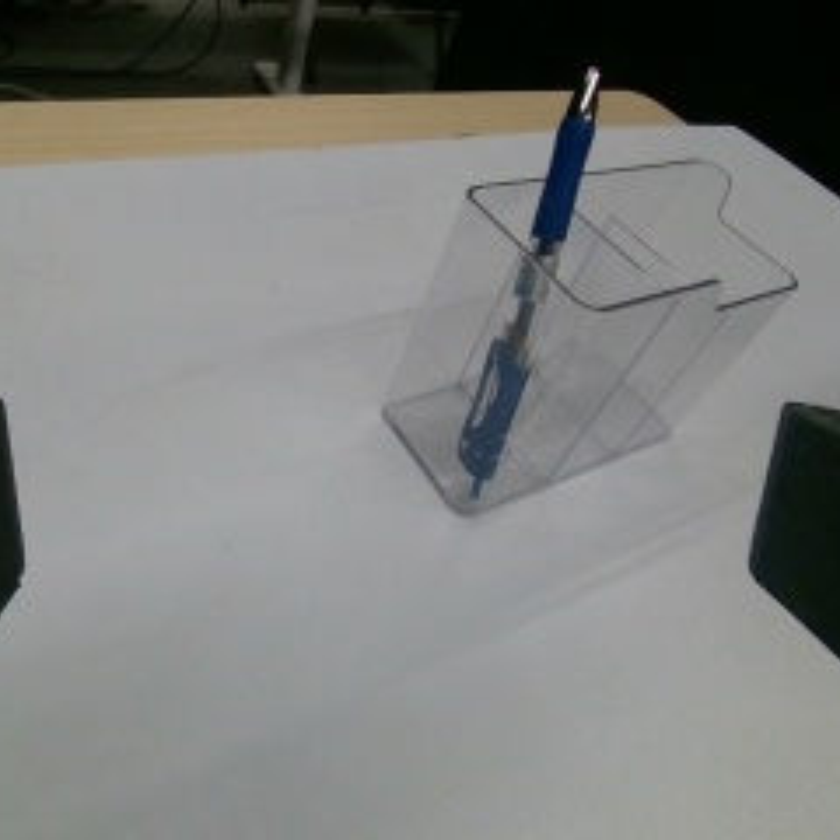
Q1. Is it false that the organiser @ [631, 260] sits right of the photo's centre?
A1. No

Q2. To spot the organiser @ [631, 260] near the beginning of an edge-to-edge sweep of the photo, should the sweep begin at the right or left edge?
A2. Right

